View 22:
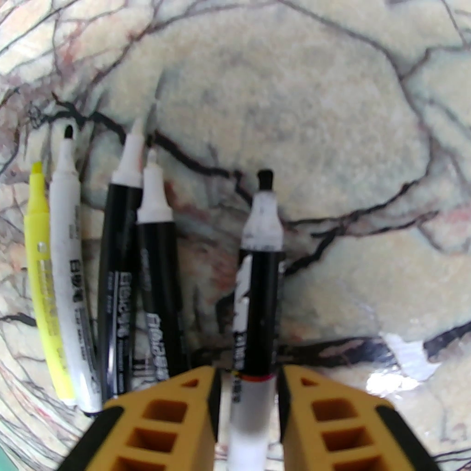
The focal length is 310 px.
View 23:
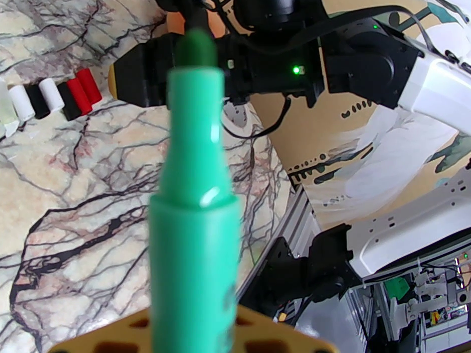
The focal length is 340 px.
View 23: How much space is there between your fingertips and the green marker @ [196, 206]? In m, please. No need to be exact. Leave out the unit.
0.06

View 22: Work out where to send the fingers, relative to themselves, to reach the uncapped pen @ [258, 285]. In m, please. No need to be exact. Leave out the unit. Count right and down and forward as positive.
[0.01, -0.03, 0.01]

